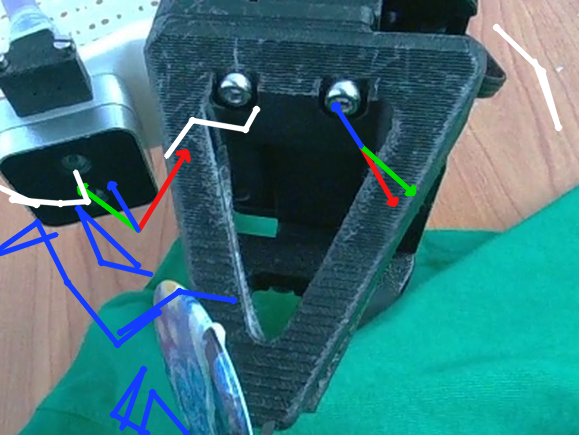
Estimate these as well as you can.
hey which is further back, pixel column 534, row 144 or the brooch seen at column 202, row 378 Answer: Pixel column 534, row 144.
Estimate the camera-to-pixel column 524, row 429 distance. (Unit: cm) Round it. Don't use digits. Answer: Twenty centimetres.
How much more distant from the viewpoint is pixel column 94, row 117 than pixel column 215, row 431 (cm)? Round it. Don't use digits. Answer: Six centimetres.
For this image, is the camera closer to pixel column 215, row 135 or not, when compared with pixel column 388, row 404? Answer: Yes.
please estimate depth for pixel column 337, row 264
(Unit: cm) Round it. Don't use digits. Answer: Eleven centimetres.
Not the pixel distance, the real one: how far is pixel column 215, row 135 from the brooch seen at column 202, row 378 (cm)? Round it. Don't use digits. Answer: Five centimetres.
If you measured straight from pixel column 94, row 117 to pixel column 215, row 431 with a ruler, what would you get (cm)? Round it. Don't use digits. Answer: Ten centimetres.
